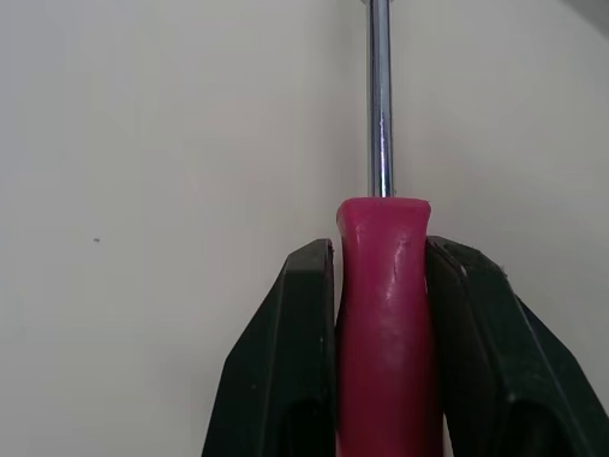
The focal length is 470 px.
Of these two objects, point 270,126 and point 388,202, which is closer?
point 388,202

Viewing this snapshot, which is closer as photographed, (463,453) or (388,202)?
(463,453)

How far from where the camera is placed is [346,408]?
0.252 ft

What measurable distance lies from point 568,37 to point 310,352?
112 mm

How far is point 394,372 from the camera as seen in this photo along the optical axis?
7.7cm

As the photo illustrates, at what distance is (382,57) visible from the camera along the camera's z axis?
3.99 inches

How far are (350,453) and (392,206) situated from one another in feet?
0.141

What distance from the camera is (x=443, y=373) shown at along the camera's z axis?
78 mm

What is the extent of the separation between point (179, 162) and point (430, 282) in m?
0.068

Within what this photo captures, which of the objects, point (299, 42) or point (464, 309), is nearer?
point (464, 309)

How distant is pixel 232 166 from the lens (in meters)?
0.117

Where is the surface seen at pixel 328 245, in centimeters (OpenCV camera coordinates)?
(0.5, 0.3, 8.9)

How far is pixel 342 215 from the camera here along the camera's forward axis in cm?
9.4

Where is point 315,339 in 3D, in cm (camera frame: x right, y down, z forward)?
(0.2, 1.5, 6.4)

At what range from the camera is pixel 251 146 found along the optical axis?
11.8cm

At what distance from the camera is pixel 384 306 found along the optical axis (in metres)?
0.081
